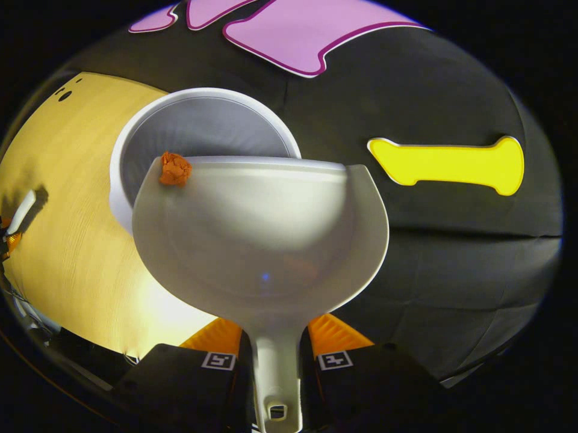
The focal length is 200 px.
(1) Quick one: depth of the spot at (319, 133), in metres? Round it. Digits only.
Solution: 0.33
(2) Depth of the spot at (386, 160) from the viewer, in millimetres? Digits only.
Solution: 315
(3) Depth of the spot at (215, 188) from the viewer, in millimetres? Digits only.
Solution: 171
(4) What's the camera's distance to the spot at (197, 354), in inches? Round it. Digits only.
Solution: 2
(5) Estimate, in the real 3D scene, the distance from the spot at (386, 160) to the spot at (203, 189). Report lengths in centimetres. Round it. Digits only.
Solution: 32
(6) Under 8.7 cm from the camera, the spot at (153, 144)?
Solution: No
